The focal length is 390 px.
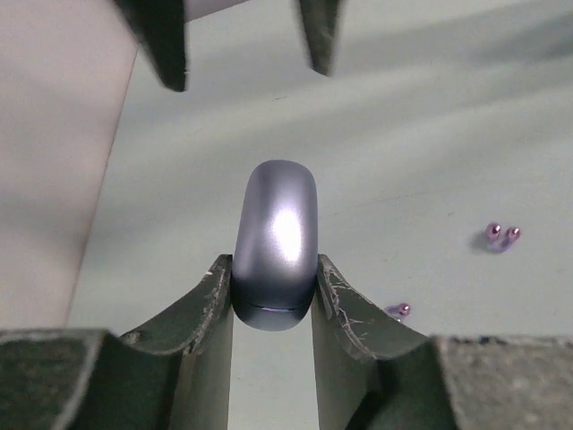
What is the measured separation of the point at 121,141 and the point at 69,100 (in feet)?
0.326

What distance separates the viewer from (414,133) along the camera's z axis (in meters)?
0.458

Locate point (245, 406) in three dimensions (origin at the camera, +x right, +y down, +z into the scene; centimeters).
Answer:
(-0.6, 2.8, 5.7)

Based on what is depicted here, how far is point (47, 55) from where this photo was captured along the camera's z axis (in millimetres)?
583

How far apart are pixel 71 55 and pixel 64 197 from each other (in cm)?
24.0

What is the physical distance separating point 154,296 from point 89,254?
0.156 m

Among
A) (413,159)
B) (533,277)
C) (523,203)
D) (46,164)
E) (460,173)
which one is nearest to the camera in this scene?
(533,277)

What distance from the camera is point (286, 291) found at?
0.343ft

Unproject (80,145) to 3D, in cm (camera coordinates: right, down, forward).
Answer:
(-33.4, -11.2, 61.5)

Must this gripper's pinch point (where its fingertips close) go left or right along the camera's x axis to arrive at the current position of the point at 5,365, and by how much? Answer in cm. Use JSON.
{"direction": "left", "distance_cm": 2.0}

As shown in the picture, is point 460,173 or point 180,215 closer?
point 460,173

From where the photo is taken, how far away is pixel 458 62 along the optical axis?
47.5 cm

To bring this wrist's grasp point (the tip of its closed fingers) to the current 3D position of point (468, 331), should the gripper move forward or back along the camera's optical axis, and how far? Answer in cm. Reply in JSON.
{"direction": "forward", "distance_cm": 20.6}

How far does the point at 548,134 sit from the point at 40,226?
64.2cm

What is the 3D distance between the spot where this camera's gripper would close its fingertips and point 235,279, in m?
0.031

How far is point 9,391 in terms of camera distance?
1.21 inches

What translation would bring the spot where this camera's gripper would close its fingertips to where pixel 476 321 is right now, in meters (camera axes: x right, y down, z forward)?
(0.179, 0.079, 0.206)

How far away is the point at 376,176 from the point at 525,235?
0.162 metres

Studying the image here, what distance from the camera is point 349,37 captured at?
559 millimetres

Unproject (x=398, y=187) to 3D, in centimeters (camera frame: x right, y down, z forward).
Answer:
(12.7, -3.1, 43.8)

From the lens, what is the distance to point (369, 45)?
54.0 centimetres

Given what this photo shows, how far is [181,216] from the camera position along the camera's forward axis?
54.3cm

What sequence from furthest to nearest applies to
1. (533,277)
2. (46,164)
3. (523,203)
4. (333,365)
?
(46,164) → (523,203) → (533,277) → (333,365)

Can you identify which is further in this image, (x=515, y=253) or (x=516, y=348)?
(x=515, y=253)

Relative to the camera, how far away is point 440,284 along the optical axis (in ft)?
1.246

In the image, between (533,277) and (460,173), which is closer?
(533,277)

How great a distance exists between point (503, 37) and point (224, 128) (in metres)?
0.384
